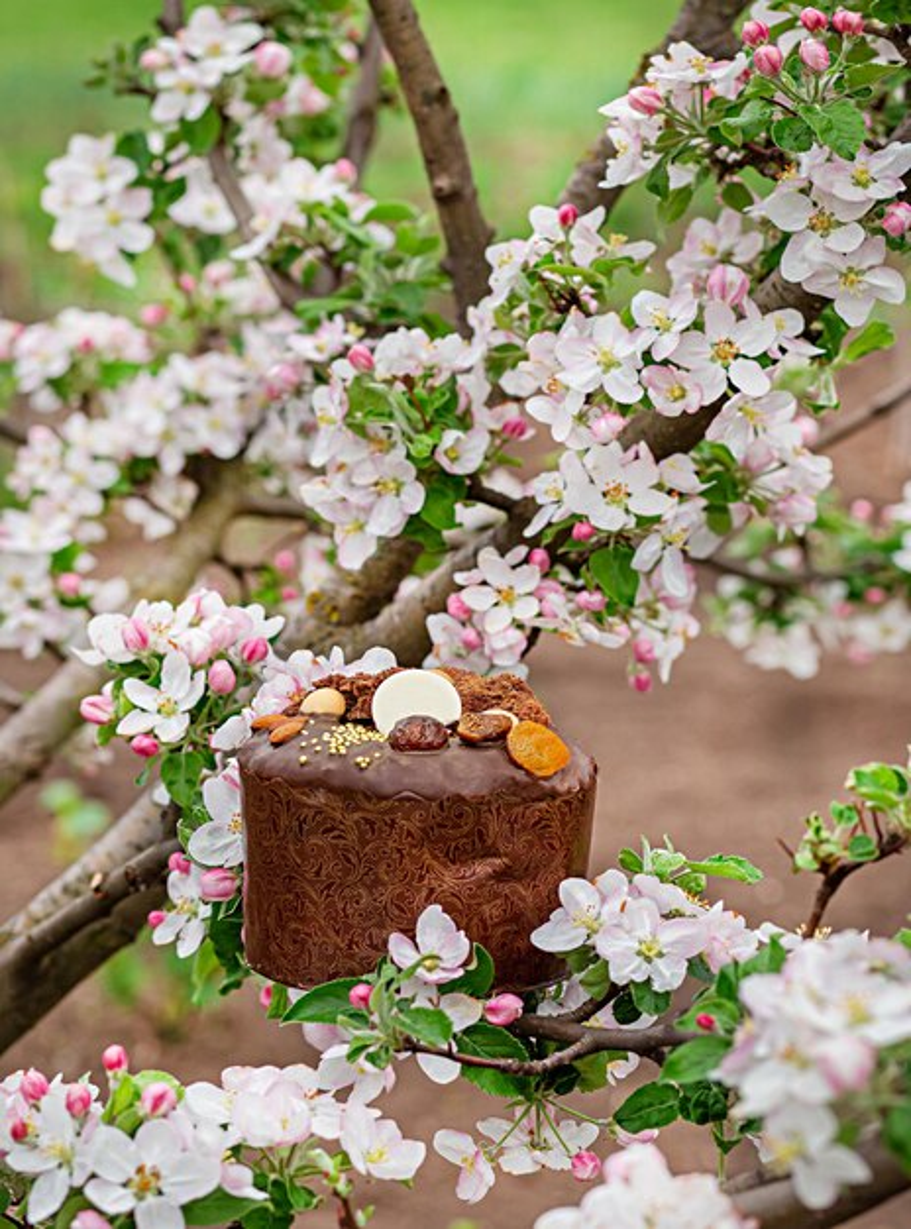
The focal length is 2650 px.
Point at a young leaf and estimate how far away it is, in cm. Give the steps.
Pixel: (321, 1004)
Edge pixels: (283, 1023), (360, 980)
Apparent span = sqrt((360 - 283)^2 + (1023 - 980)^2) = 88 px
Real span: about 3.5 cm
Distance from the camera = focal length * real span / apparent span = 2650 * 3.5 / 88 = 105.4 cm
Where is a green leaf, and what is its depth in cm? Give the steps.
Pixel: (216, 1208)
Edge pixels: (183, 1214), (258, 1204)
Apparent span = sqrt((258 - 183)^2 + (1214 - 1204)^2) = 76 px
Real span: about 2.8 cm
Distance from the camera = focal length * real span / apparent span = 2650 * 2.8 / 76 = 97.6 cm
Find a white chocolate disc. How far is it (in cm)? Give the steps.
Pixel: (415, 697)
Edge pixels: (372, 705), (458, 694)
Apparent span = sqrt((458 - 372)^2 + (705 - 694)^2) = 87 px
Real span: about 3.6 cm
Distance from the camera = focal length * real span / apparent span = 2650 * 3.6 / 87 = 109.7 cm
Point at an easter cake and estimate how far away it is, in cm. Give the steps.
Pixel: (409, 819)
Edge pixels: (248, 862), (593, 772)
Apparent span = sqrt((593 - 248)^2 + (862 - 772)^2) = 357 px
Real span: about 14.3 cm
Distance from the camera = focal length * real span / apparent span = 2650 * 14.3 / 357 = 106.1 cm
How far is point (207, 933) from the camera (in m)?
1.179
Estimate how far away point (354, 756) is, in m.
1.055
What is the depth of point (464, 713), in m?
1.097
